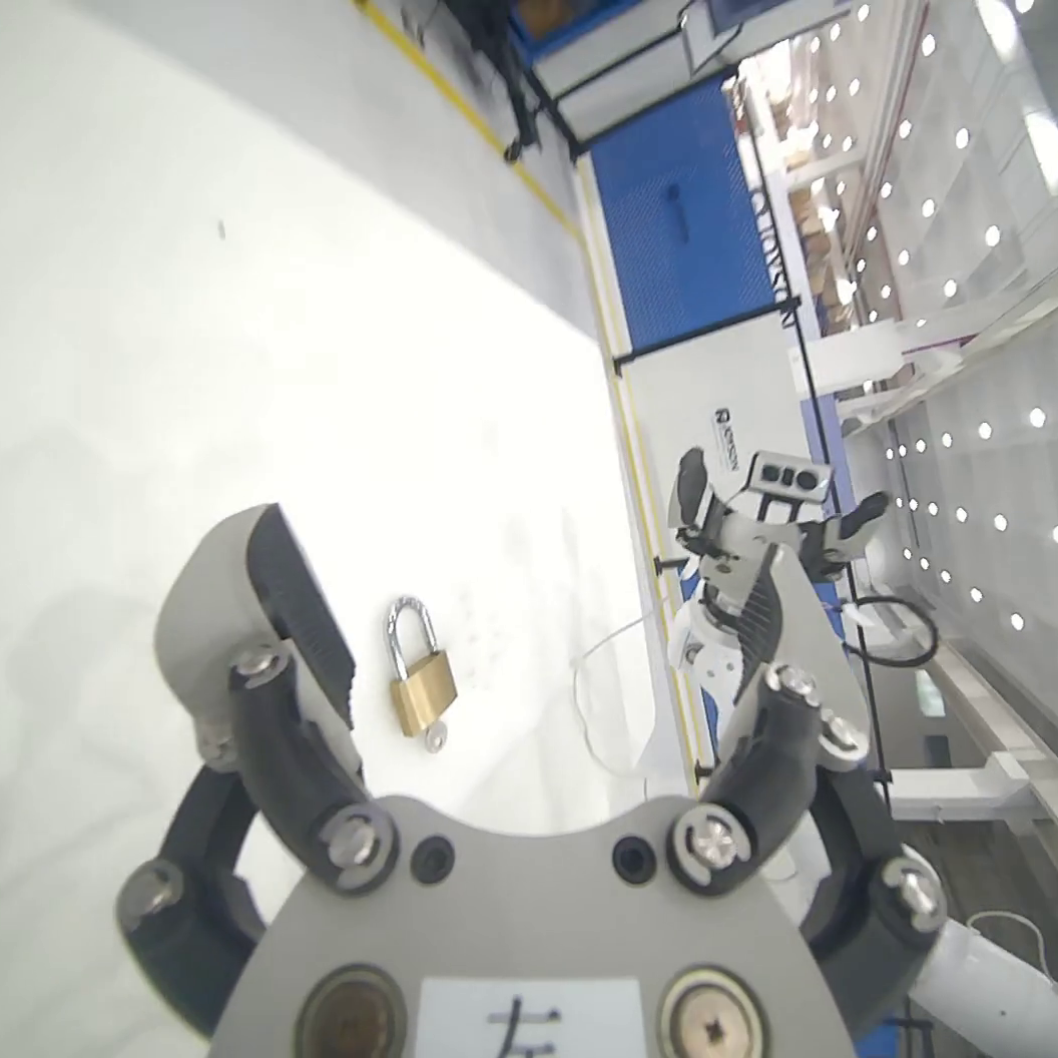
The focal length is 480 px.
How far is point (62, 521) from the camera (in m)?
0.154
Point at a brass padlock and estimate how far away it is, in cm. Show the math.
Location: (422, 688)
Opposite edges: (400, 598), (438, 751)
Span in the image = √((438 - 400)² + (751 - 598)²) = 158 px
True span ≈ 10.1 cm
Distance from the camera = focal length · true span / span in the image = 480 · 10.1 / 158 = 30.7 cm
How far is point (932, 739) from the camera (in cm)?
491.1
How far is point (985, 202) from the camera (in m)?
3.759
